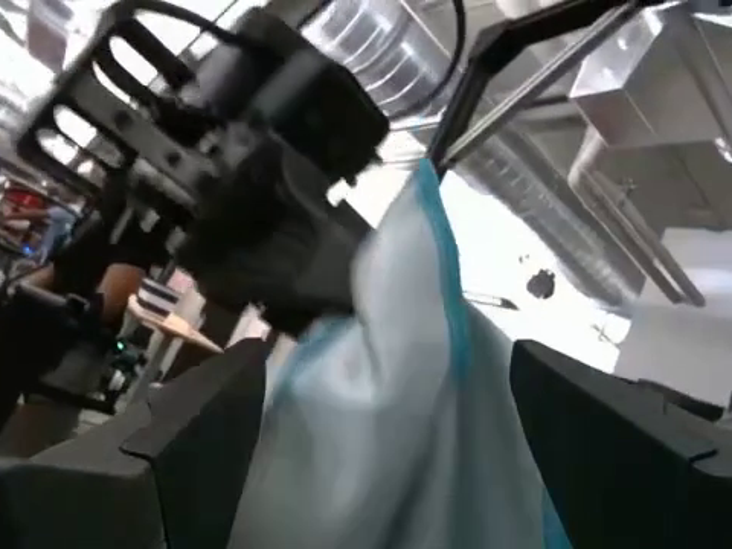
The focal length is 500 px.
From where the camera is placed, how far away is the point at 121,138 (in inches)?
6.39

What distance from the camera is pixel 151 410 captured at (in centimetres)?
7.0

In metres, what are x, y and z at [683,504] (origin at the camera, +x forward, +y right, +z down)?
(0.061, 0.039, 0.028)

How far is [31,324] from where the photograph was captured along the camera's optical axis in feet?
1.44

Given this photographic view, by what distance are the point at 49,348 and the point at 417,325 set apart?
1.470 ft

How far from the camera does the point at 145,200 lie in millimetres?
191

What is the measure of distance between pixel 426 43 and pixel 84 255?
256.7cm

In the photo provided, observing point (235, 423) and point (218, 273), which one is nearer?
point (235, 423)

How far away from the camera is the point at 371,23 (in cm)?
248.4

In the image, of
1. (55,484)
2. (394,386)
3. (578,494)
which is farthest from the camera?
(394,386)

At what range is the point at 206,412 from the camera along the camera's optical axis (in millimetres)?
71

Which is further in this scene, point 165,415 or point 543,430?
point 543,430

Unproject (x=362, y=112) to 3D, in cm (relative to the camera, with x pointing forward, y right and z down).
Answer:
(23.0, -0.2, -7.5)

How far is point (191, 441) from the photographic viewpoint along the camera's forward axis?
0.217ft

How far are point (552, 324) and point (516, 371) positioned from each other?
4429mm

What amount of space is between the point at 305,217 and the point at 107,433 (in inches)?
4.63

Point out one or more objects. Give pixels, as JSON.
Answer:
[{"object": "hanging cloth", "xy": [383, 398]}]

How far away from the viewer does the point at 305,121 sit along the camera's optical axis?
21.7 cm
